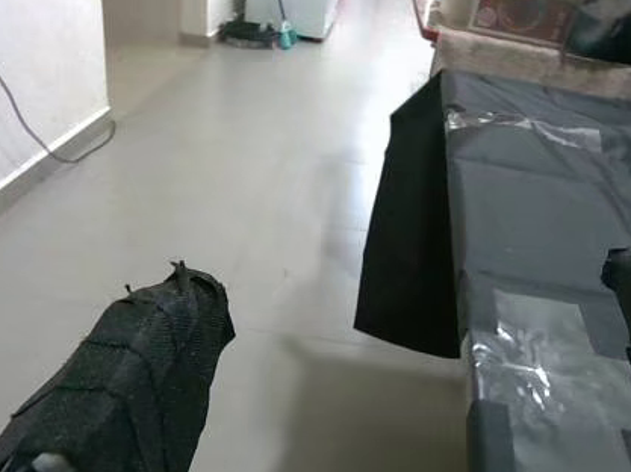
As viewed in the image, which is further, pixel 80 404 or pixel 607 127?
pixel 607 127

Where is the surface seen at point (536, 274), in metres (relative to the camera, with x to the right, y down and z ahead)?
(0.149, 0.026, 0.404)

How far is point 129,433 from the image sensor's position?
0.07 metres

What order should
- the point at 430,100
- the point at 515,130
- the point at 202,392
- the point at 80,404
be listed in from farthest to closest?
the point at 430,100, the point at 515,130, the point at 202,392, the point at 80,404

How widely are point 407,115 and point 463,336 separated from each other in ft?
2.04

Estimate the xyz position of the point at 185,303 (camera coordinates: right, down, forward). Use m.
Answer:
(-0.018, 0.010, 0.091)

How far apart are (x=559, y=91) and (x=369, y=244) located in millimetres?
444

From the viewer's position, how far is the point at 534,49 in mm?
1114

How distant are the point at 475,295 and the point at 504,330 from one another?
0.03 meters

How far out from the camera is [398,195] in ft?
3.31

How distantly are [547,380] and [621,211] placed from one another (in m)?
0.25

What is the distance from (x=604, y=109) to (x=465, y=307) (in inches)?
20.80

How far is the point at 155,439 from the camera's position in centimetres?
7.8

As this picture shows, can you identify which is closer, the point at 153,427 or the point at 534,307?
the point at 153,427

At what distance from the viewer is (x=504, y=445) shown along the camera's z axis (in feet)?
0.90

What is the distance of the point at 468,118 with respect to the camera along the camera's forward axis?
2.183 feet

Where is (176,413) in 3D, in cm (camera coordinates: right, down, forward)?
(-1.8, 2.4, 8.4)

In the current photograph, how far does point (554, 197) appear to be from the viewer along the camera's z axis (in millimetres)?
512

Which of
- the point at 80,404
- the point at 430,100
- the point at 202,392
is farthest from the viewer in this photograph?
the point at 430,100

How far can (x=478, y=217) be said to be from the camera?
46.7cm

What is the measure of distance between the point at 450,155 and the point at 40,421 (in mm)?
550

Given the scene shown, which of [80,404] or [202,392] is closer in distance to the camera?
[80,404]

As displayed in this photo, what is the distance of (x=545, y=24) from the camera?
43.86 inches
